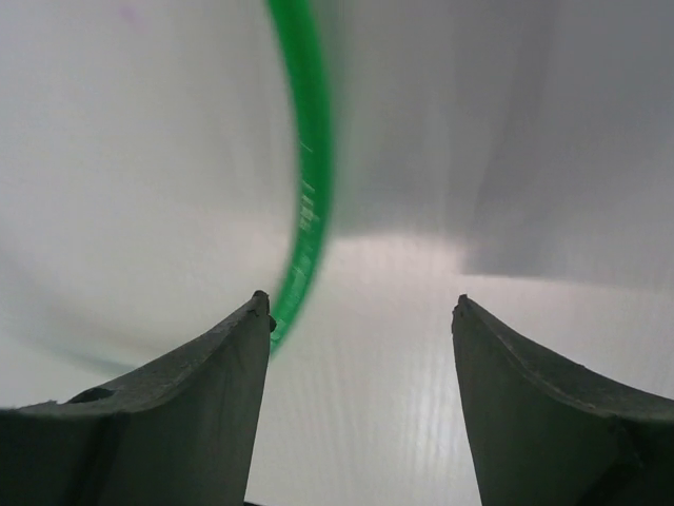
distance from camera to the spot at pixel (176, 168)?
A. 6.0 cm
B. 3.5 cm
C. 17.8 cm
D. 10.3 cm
C
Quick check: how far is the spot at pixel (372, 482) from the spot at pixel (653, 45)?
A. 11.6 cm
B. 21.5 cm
B
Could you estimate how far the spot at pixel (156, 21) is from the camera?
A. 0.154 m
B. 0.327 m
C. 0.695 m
A
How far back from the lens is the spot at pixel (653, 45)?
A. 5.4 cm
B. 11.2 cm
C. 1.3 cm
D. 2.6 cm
B
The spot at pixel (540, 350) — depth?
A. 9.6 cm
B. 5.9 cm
A
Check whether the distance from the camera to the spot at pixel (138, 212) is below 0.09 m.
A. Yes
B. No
B
